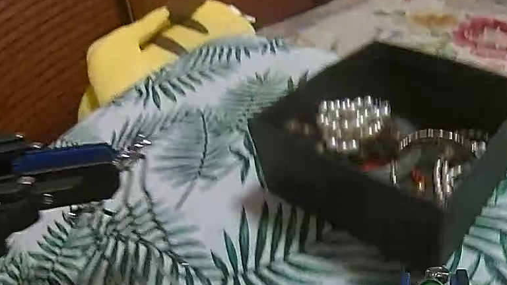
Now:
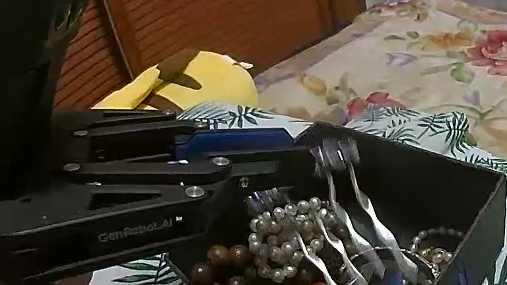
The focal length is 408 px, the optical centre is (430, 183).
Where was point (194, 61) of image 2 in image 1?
[202, 7]
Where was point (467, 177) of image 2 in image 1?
[503, 85]
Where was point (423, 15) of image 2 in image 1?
out of view
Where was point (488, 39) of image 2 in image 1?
[471, 24]
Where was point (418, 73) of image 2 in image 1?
hidden
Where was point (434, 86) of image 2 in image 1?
hidden
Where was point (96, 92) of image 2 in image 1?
[94, 31]
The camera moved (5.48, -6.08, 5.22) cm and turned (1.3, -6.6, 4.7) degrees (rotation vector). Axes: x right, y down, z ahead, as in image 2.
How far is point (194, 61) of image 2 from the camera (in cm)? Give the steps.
Match in image 1: (202, 7)
Lens distortion: too large to triangulate
Depth by eye ≈ 65.6 cm
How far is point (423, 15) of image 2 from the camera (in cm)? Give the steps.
Match in image 1: out of view, so can't triangulate
Depth by eye ≈ 125.7 cm
